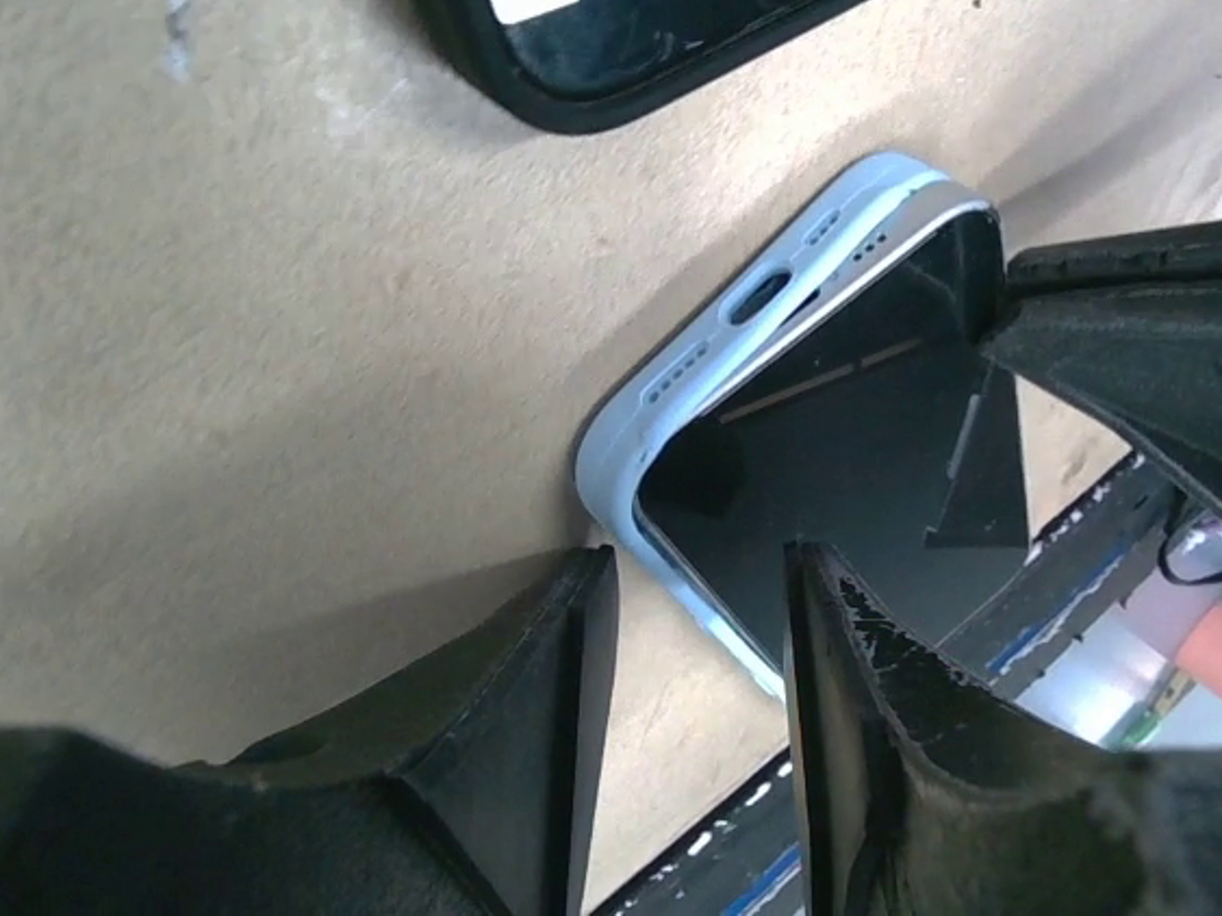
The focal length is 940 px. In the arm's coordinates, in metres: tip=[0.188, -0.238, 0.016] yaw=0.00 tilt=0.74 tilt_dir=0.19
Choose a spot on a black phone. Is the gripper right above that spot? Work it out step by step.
Black phone: at (856, 454)
Where the gripper would land: (703, 561)
Gap right in the image ≈ 0.032 m
Gap up in the image ≈ 0.004 m
Image right, in the arm's axes = (cos(yaw), sin(yaw)) = (cos(0.00), sin(0.00)) = (1.000, 0.000)
Image up, in the arm's axes = (-sin(yaw), cos(yaw)) = (0.000, 1.000)
Move = gap right × image right + gap up × image up = 0.032 × (1.000, 0.000) + 0.004 × (0.000, 1.000) = (0.032, 0.004) m
New position = tip + move = (0.188, -0.238) + (0.032, 0.004) = (0.220, -0.234) m
Length of the move = √(0.032² + 0.004²) = 0.032 m
Lined up (within 0.02 m)? 0.032 ≥ 0.02, so no
